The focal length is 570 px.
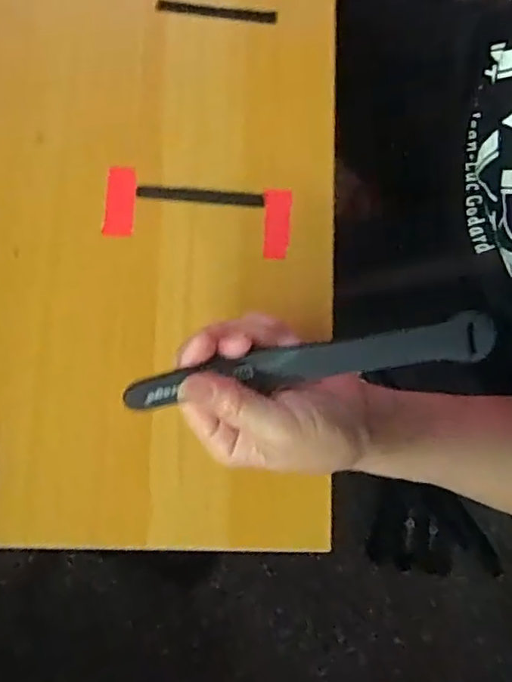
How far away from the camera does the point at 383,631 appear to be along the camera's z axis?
850 mm

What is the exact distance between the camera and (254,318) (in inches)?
12.64

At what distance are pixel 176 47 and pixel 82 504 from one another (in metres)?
0.32

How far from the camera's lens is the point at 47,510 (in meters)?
0.34

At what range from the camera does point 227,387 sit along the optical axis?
11.34 inches

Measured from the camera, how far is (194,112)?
40.2 cm

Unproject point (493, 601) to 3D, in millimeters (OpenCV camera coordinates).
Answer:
(364, 399, 864)

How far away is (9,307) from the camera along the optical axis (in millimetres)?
376

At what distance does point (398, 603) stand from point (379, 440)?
66.6cm

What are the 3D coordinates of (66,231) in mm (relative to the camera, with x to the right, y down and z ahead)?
(-126, -73, 385)

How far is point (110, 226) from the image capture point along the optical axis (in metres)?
0.37

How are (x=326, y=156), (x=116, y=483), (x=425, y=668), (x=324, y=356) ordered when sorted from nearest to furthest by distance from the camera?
1. (x=324, y=356)
2. (x=116, y=483)
3. (x=326, y=156)
4. (x=425, y=668)

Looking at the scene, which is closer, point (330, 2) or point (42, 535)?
point (42, 535)

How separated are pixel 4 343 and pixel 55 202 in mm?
100

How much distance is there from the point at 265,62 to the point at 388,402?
0.26 metres

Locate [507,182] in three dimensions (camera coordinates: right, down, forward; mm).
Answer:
(162, -102, 364)

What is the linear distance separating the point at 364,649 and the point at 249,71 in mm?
796

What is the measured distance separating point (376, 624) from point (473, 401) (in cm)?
60.2

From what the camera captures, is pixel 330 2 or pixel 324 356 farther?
pixel 330 2

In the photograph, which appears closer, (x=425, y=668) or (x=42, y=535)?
(x=42, y=535)

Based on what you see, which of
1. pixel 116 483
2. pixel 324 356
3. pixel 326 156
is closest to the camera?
pixel 324 356

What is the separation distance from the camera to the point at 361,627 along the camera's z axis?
2.804 ft

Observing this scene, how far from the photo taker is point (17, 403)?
361 mm
